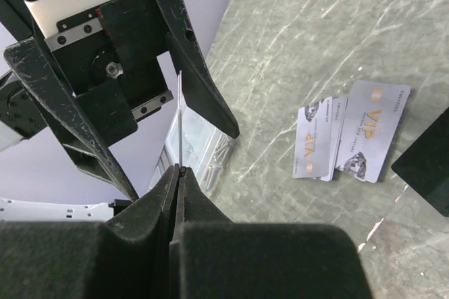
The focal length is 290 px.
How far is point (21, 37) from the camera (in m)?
0.270
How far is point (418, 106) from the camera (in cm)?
23.4
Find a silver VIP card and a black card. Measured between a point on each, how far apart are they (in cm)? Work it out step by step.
Silver VIP card: pixel (378, 99), depth ≈ 25.9 cm
Black card: pixel (433, 167), depth ≈ 21.4 cm
Difference in the image plane ≈ 5.7 cm
Depth difference = 25.9 − 21.4 = 4.5 cm
Total distance = √(difference in the image plane² + depth difference²) = √(5.7² + 4.5²) = 7.3 cm
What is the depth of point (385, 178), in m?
0.245
